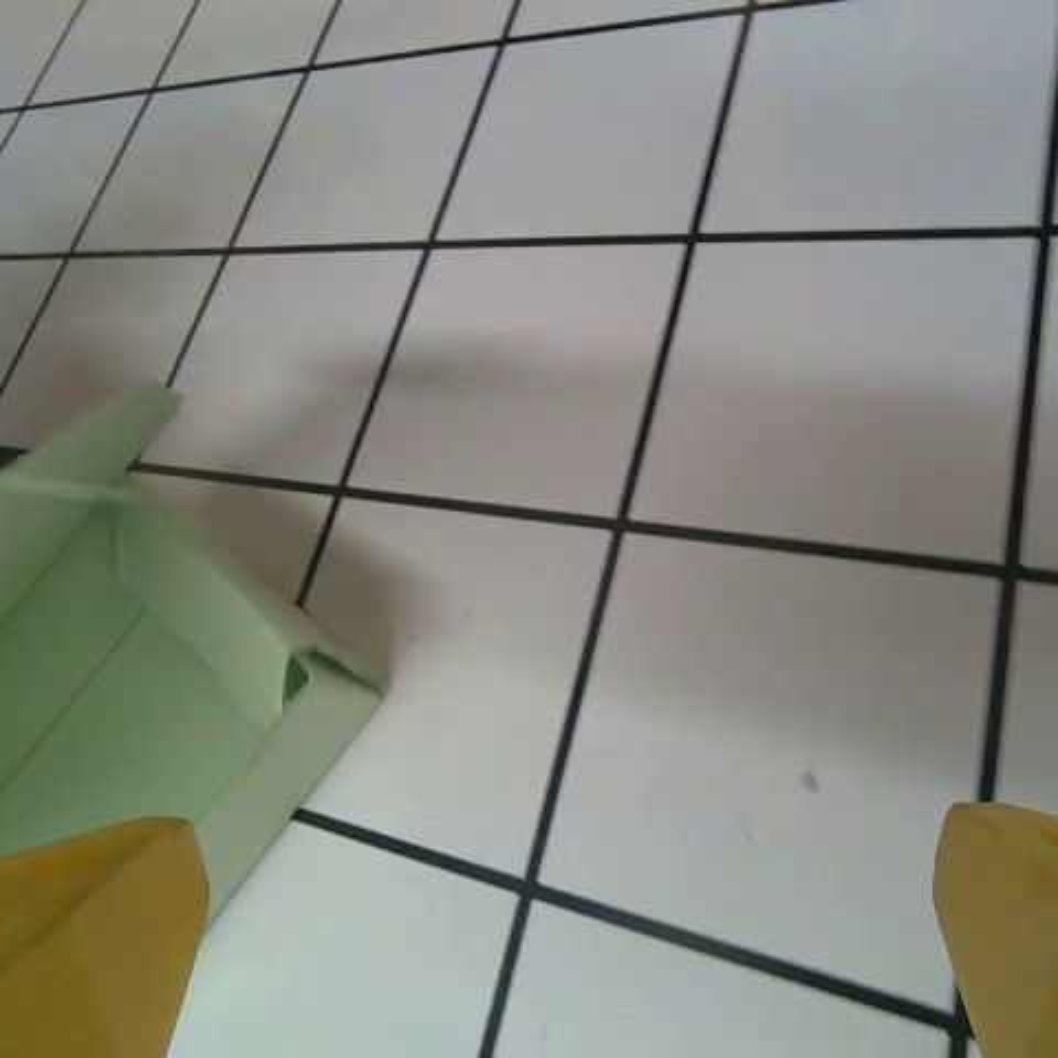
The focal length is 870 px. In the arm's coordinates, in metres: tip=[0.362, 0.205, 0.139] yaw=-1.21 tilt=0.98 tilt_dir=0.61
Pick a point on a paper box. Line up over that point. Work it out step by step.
Paper box: pixel (65, 666)
Going straight down, the gripper lands at: (753, 922)
Error right in the image ≈ -0.214 m
Error up in the image ≈ 0.083 m
Image right, in the arm's axes = (cos(yaw), sin(yaw)) = (cos(-1.21), sin(-1.21)) = (0.353, -0.936)
Image up, in the arm's axes = (-sin(yaw), cos(yaw)) = (0.936, 0.353)
Move = error right × image right + error up × image up = -0.214 × (0.353, -0.936) + 0.083 × (0.936, 0.353) = (0.002, 0.230) m
New position = tip + move = (0.362, 0.205) + (0.002, 0.230) = (0.364, 0.435) m
Distance to move = √(0.002² + 0.230²) = 0.230 m
Already lined up (within 0.02 m)? 0.230 ≥ 0.02, so no
